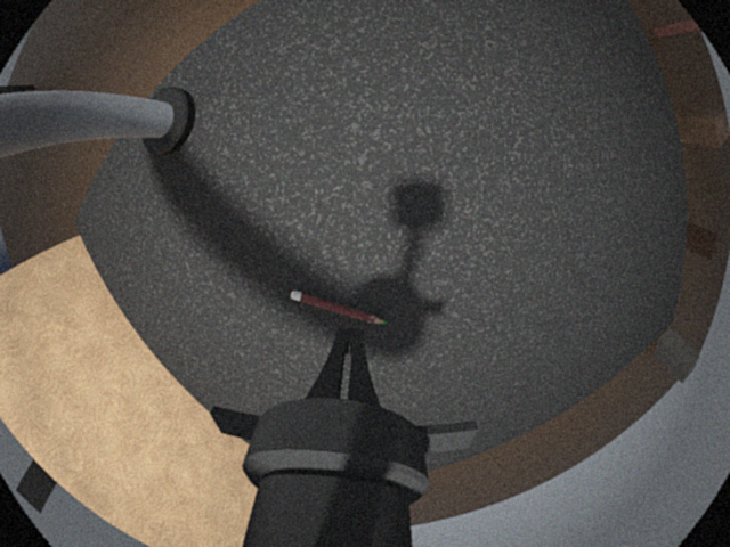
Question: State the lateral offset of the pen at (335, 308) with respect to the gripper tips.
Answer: Estimate: 28 millimeters left.

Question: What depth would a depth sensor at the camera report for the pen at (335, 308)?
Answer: Depth: 313 millimeters.

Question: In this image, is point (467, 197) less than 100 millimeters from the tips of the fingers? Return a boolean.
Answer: False

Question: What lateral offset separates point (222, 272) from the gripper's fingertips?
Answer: 181 millimeters left, approximately.

